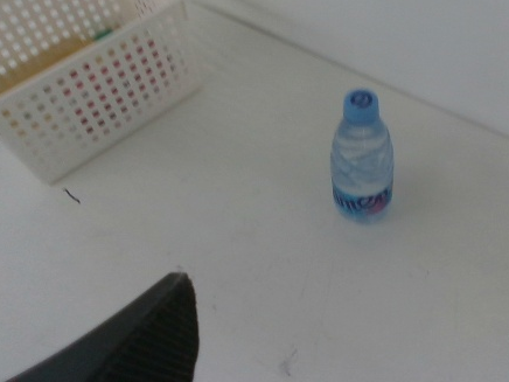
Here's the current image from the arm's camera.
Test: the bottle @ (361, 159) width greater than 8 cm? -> no
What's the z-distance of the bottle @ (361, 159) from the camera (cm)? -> 49.6 cm
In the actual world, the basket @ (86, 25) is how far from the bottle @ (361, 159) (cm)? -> 46.9 cm
